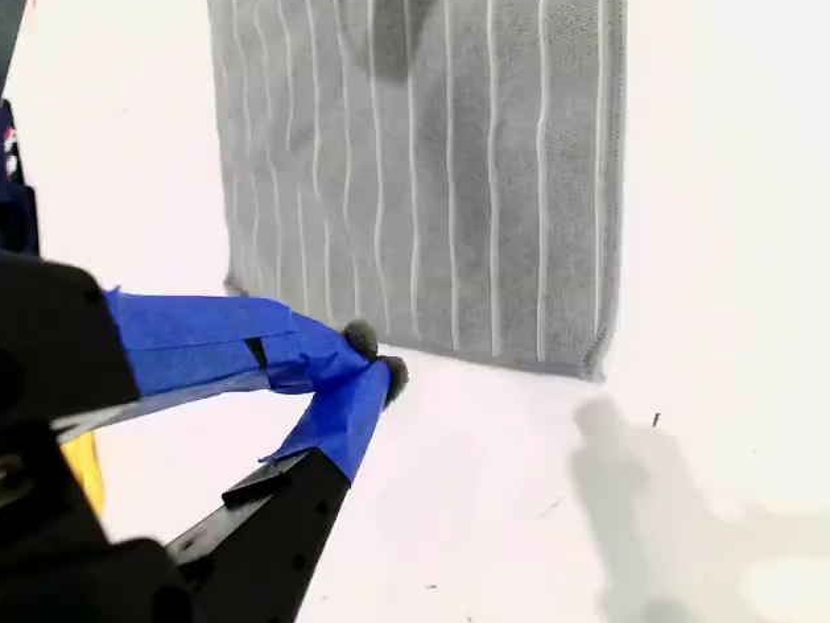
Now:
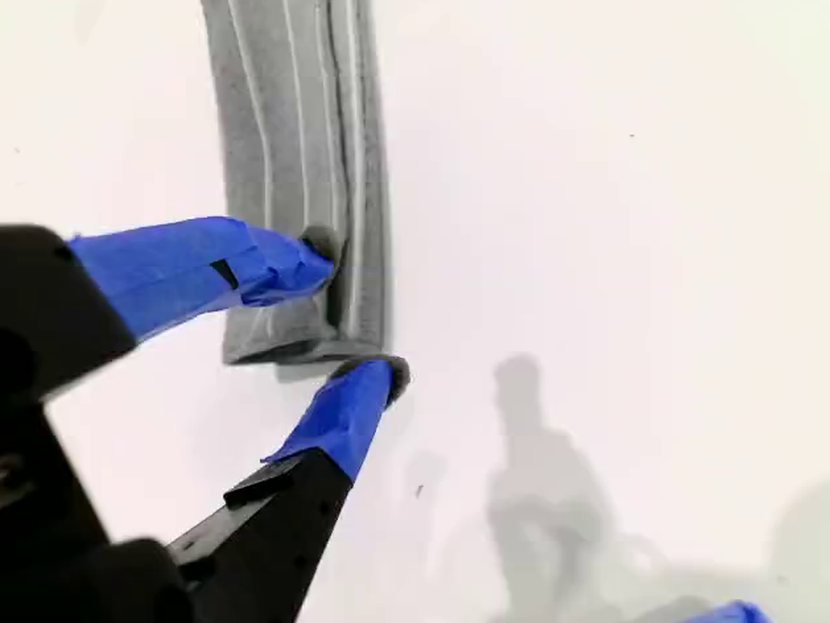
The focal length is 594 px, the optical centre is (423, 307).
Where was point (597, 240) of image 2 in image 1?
out of view
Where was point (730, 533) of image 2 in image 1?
out of view
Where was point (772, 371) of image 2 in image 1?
out of view
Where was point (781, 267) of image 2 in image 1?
out of view
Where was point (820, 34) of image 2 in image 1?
out of view
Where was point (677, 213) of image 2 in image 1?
out of view
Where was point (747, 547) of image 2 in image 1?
out of view
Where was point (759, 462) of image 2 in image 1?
out of view
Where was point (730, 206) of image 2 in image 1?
out of view
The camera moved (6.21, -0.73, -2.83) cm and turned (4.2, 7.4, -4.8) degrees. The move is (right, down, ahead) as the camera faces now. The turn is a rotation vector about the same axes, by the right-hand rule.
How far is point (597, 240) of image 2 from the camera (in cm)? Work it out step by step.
Match in image 1: out of view, so can't triangulate
Depth by eye ≈ 20.7 cm
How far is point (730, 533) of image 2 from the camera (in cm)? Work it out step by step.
Match in image 1: out of view, so can't triangulate
Depth by eye ≈ 17.5 cm
